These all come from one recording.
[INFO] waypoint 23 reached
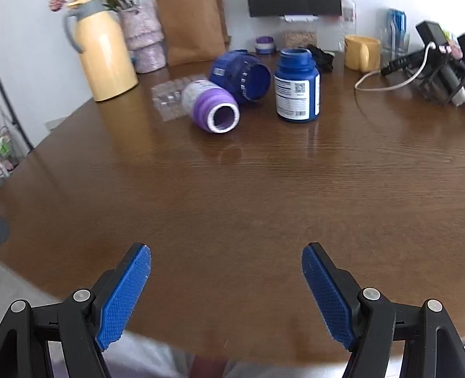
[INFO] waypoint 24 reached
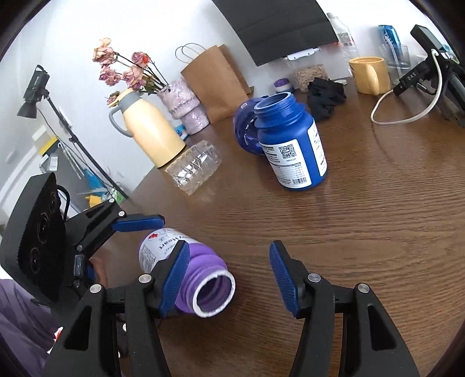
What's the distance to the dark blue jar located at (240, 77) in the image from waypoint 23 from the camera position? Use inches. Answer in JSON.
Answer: {"value_in": 13.0}
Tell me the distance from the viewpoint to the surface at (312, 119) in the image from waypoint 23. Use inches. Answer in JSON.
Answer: {"value_in": 12.8}
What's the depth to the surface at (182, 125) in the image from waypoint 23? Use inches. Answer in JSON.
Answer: {"value_in": 14.6}
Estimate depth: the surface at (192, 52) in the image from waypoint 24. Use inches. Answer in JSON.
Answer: {"value_in": 19.4}
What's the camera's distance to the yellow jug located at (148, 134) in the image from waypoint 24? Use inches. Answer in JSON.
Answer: {"value_in": 20.4}
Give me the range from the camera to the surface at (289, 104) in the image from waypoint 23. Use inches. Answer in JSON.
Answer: {"value_in": 12.2}
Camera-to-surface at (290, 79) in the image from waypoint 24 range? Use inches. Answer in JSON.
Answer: {"value_in": 18.7}
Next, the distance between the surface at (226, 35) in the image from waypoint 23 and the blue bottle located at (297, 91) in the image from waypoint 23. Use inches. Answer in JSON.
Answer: {"value_in": 19.5}
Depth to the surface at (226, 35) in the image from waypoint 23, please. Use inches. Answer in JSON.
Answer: {"value_in": 25.1}
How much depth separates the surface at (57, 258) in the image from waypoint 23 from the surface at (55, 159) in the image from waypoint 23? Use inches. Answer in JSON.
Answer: {"value_in": 6.6}
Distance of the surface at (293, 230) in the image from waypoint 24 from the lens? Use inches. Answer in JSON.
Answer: {"value_in": 6.3}
